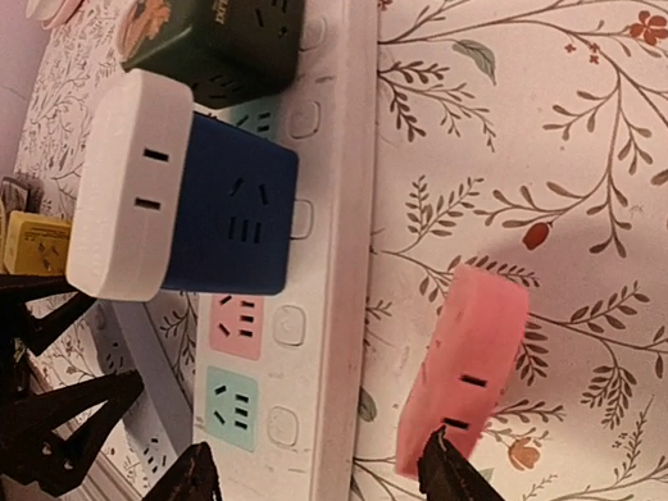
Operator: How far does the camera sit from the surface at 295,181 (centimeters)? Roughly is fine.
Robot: about 17 centimeters
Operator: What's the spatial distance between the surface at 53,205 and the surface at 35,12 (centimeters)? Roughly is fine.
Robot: about 30 centimeters
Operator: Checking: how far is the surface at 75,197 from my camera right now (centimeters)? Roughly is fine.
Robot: about 38 centimeters
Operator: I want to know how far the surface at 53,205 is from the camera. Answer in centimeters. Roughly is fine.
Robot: about 43 centimeters
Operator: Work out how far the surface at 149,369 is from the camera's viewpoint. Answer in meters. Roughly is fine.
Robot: about 0.24 meters
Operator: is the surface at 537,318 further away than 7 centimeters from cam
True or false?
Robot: true
